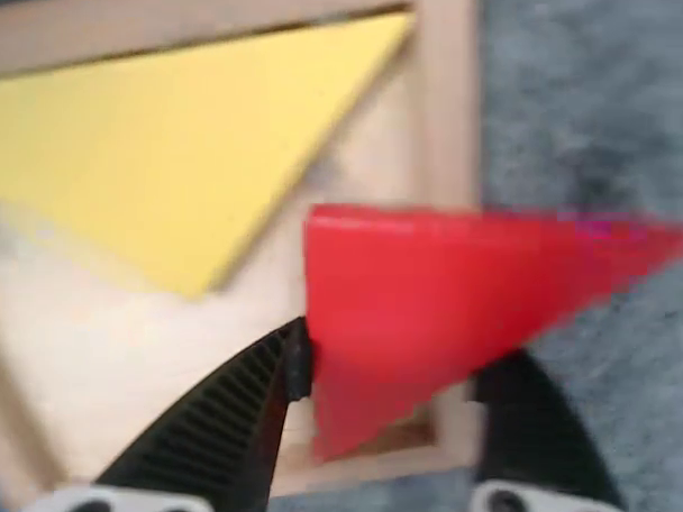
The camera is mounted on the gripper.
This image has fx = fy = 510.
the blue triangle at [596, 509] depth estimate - No blue triangle in view
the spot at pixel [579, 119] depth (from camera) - 4 in
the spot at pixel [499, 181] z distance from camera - 4 in
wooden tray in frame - True
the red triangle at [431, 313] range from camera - 4 in
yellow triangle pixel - [174, 156]
